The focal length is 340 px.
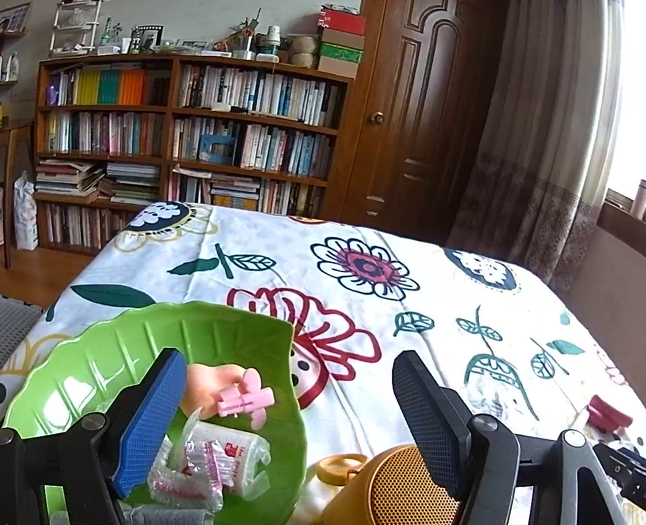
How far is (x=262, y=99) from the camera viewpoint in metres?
1.43

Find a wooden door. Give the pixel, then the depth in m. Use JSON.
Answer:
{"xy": [425, 93], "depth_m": 1.656}

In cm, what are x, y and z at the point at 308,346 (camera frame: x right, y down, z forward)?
(-1.2, 7.7, 30.2)

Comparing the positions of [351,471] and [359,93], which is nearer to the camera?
[351,471]

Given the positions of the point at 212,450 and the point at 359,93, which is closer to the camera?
the point at 212,450

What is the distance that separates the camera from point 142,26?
3.995ft

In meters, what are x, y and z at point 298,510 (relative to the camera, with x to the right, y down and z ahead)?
(-0.011, 0.149, 0.164)

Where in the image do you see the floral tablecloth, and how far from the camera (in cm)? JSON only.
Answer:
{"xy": [397, 291], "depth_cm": 42.9}

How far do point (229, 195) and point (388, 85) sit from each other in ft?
3.33

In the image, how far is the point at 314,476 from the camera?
18.9 cm

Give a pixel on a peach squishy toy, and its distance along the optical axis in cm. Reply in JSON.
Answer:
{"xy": [204, 382], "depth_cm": 19.4}

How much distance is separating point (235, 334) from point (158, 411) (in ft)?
0.58

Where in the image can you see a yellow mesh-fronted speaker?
[381,523]

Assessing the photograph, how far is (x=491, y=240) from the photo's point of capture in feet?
5.23

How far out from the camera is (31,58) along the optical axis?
1.14 meters

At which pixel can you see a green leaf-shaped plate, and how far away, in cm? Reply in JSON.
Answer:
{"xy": [88, 374], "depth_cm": 18.1}

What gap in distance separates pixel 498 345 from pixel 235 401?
1.067 feet

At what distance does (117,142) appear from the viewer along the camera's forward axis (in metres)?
1.38

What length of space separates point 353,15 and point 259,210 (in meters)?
1.08

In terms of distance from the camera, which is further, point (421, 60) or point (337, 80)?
point (421, 60)

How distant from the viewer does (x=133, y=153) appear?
1421 mm

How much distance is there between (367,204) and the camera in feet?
6.14
